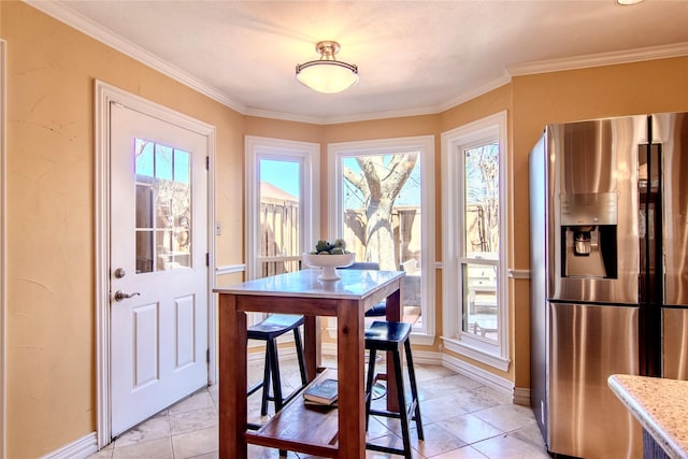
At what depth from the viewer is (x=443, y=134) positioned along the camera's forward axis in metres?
3.58

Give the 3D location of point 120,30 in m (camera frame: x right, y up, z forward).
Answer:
(-1.29, 1.15, 2.25)

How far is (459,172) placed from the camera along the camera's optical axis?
3512 millimetres

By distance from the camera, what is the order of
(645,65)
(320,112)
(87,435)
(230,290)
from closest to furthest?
(230,290) < (87,435) < (645,65) < (320,112)

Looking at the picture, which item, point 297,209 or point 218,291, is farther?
point 297,209

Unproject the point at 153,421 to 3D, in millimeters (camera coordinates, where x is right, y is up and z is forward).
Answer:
(-1250, -1260, 2543)

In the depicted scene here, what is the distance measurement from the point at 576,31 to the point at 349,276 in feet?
6.45

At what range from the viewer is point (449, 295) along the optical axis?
354cm

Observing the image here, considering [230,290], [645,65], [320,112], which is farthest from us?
[320,112]

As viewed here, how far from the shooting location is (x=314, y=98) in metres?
3.40

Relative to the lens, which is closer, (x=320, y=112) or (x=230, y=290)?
(x=230, y=290)

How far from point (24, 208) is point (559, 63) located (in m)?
3.28

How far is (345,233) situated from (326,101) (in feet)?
4.30

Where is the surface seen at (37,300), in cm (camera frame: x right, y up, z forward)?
(-151, -35, 190)

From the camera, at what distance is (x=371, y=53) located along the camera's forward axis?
2.54m

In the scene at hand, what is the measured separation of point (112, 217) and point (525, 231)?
272cm

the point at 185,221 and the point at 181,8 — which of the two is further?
the point at 185,221

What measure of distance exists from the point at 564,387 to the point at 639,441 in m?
0.39

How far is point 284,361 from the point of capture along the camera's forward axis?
3.72 meters

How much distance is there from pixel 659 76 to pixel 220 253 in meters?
3.43

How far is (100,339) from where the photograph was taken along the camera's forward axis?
7.31 feet

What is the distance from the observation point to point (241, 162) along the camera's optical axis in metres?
3.61

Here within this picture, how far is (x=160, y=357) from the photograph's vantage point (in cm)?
267
